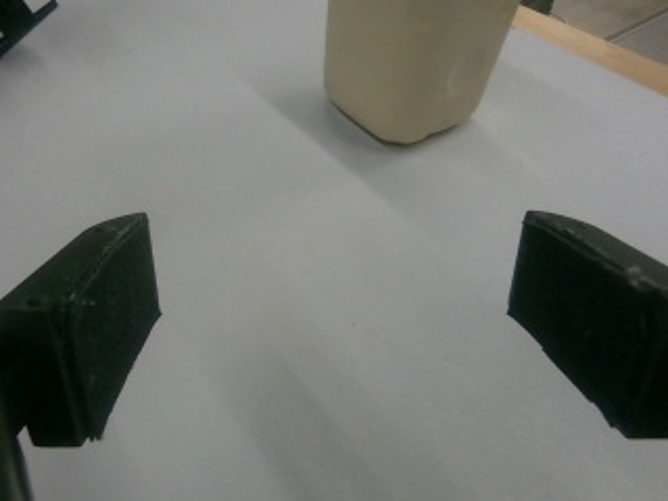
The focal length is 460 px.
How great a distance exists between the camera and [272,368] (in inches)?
6.99

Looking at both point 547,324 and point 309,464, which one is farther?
point 309,464

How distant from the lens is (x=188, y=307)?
19.2 cm

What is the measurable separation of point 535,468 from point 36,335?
16.4 centimetres

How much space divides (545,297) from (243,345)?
12.3cm

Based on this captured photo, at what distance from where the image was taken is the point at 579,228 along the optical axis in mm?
90

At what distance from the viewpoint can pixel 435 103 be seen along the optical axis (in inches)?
9.98

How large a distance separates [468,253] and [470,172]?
0.064m

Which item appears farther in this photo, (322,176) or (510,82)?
(510,82)

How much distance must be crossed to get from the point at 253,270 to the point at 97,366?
137 mm

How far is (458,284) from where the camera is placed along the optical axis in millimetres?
213

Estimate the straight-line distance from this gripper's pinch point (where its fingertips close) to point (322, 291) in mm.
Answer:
92

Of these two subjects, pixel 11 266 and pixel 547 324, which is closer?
pixel 547 324

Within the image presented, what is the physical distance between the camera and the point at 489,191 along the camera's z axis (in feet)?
0.846

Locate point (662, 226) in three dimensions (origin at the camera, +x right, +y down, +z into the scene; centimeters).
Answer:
(17.3, -1.3, 25.1)

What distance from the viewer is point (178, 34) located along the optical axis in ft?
1.131

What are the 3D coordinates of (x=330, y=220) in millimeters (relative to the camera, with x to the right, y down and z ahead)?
(-2, -15, 232)

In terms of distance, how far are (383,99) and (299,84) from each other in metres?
0.087

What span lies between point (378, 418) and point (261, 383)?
0.150ft

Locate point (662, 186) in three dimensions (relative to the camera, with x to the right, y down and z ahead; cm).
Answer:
(18.8, -3.7, 27.3)

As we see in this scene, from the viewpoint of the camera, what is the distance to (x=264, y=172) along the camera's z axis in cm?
25.1

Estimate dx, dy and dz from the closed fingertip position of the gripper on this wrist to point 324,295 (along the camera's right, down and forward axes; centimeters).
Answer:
(-0.5, 1.3, 9.0)

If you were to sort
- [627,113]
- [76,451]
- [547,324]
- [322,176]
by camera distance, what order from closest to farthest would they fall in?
[547,324] < [76,451] < [322,176] < [627,113]

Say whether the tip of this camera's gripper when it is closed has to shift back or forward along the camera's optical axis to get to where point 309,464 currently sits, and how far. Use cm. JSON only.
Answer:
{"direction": "forward", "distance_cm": 4.3}

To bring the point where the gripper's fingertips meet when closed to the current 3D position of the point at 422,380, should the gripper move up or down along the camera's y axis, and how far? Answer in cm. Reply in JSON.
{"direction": "down", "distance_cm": 4.5}

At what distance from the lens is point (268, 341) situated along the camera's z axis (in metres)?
0.185

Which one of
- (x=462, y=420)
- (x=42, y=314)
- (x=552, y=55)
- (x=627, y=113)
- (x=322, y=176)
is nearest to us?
(x=42, y=314)
